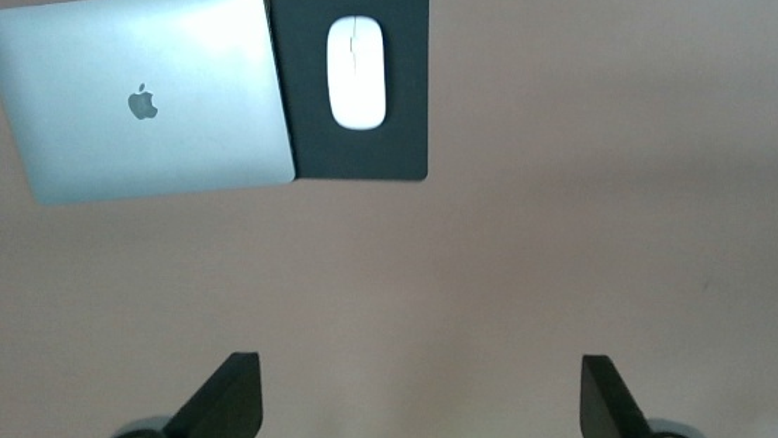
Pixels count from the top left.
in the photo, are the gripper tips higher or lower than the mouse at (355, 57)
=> The gripper tips are lower in the photo.
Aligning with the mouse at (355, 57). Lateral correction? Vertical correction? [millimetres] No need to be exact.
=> Slide 92 mm left and 149 mm up.
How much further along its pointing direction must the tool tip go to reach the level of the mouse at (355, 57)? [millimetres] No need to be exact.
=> Something like 410 mm.
